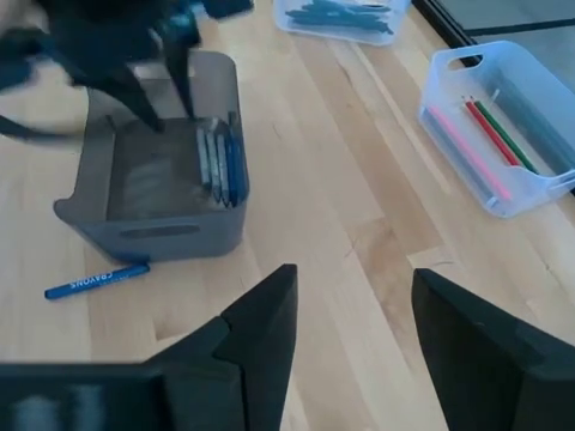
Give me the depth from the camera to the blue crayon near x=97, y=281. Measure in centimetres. 34.0 centimetres
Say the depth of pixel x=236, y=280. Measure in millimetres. 352 millimetres
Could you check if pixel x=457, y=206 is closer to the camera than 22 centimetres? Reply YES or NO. NO
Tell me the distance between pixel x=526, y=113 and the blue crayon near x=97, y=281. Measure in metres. 0.508 metres
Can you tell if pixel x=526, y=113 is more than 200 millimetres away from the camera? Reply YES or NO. YES
